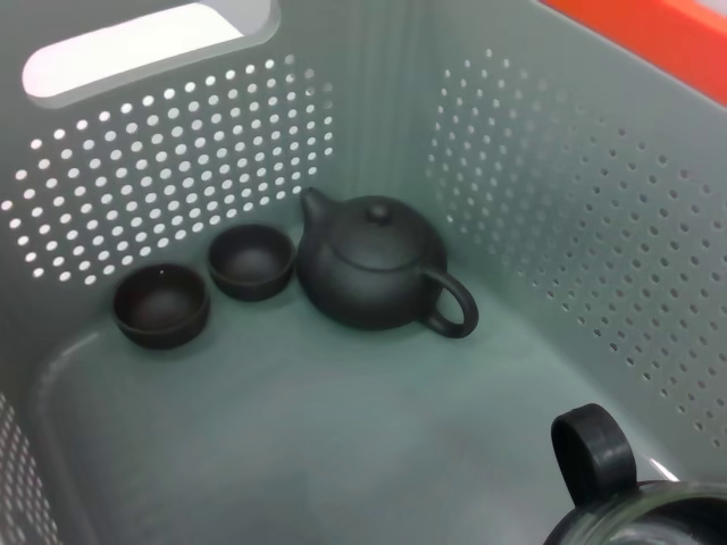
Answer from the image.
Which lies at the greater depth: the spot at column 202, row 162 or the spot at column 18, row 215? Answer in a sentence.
For the spot at column 202, row 162 versus the spot at column 18, row 215, the deeper object is the spot at column 202, row 162.

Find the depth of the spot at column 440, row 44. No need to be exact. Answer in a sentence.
The camera sees the spot at column 440, row 44 at a depth of 35 centimeters.

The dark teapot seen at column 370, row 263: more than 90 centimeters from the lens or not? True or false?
False

